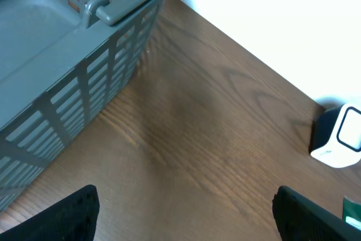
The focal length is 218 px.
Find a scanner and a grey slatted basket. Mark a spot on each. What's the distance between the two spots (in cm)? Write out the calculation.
Scanner: pixel (341, 136), depth ≈ 45.0 cm
Grey slatted basket: pixel (49, 87), depth ≈ 10.9 cm
Offset in the image plane ≈ 40.1 cm
Depth offset = 45.0 − 10.9 = 34.1 cm
Total distance = √(offset in the image plane² + depth offset²) = √(40.1² + 34.1²) = 52.6 cm
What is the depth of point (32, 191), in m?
0.308
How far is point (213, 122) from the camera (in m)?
0.442
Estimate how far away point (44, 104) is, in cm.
14.5
